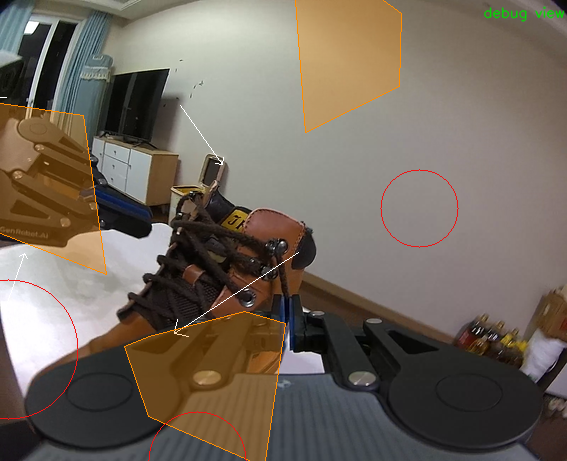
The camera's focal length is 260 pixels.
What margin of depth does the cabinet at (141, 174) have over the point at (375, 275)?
1.0 feet
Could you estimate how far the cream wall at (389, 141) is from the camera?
4.9 feet
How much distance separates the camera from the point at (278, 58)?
5.5 feet
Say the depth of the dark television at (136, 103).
7.2 feet
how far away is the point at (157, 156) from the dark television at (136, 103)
2.9 feet
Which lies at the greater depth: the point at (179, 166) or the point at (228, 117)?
the point at (179, 166)
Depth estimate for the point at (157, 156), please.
6.6 feet
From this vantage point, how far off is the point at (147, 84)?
6.8 feet
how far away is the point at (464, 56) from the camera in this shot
3.6 feet
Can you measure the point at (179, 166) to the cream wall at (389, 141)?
6.1 feet
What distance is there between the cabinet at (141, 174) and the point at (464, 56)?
8.9 feet
